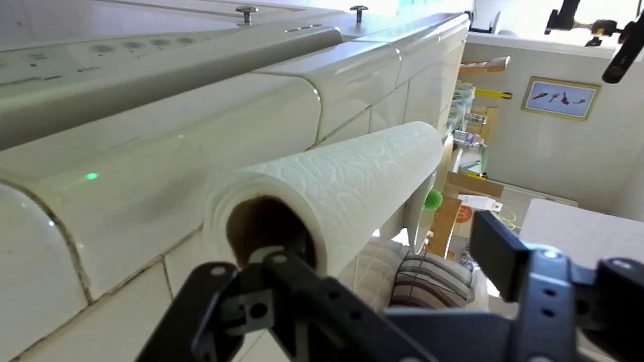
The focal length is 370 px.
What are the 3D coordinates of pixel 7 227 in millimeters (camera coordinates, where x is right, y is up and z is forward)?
(-83, -11, 97)

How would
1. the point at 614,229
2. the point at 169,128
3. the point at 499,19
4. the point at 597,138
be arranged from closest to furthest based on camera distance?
the point at 169,128
the point at 614,229
the point at 597,138
the point at 499,19

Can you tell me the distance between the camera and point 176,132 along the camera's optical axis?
0.143 meters

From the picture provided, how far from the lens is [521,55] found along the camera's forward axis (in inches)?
132.45

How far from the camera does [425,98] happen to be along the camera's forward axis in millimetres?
493

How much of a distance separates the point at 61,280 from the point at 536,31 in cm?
421.1

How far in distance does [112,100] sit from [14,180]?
3.18 inches

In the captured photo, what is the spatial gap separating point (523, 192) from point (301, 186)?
13.434 ft

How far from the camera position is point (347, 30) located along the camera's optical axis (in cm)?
40.0

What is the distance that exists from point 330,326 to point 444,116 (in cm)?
62.9

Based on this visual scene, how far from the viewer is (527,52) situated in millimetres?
3335

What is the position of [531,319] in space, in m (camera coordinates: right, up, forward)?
(0.047, -0.031, 0.083)

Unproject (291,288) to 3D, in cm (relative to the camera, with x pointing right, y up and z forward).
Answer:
(-0.9, -2.8, 10.0)

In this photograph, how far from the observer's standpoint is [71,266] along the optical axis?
0.111 meters

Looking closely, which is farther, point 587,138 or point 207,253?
point 587,138

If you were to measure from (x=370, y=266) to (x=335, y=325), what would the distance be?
1.284 ft

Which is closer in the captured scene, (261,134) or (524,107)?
(261,134)

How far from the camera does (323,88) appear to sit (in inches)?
8.98

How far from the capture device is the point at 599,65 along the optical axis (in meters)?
3.107

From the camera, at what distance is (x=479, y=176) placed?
2239 mm

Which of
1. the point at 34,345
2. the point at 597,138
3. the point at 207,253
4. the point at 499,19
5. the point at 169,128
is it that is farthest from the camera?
the point at 499,19

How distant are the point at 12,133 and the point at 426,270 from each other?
0.633m

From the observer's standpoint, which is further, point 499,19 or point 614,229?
point 499,19
